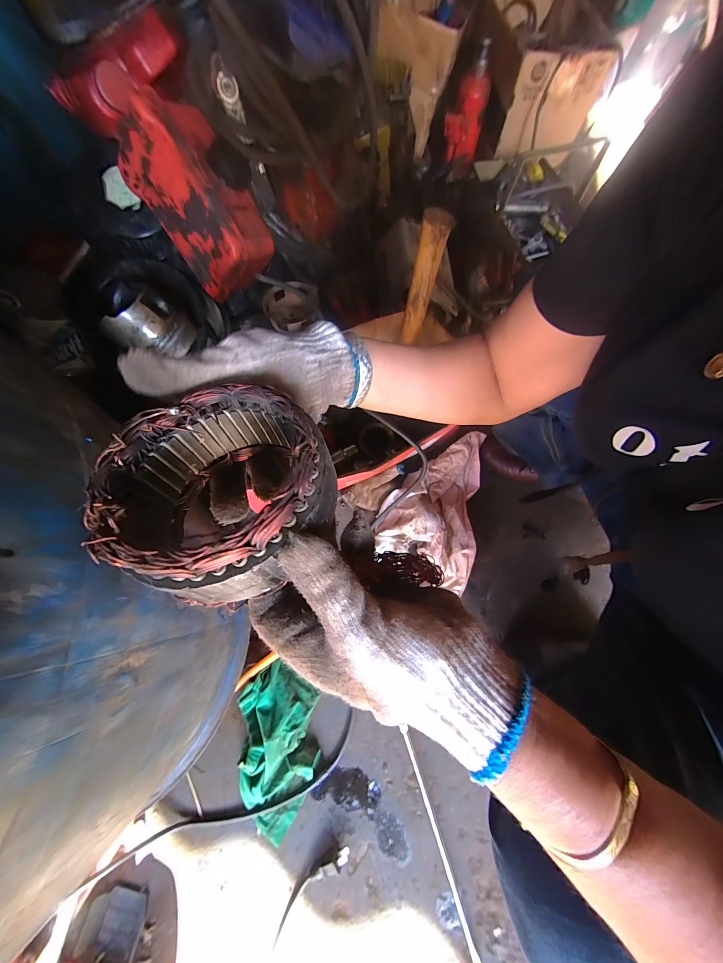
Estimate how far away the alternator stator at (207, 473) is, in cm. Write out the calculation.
Edges: (86, 494), (337, 494)
Real size ≈ 14.7 cm
Size in the image = 337 - 86 = 251 px
Focal length ≈ 310 px
Distance = focal length × real size / size in the image = 310 × 14.7 / 251 = 18.2 cm
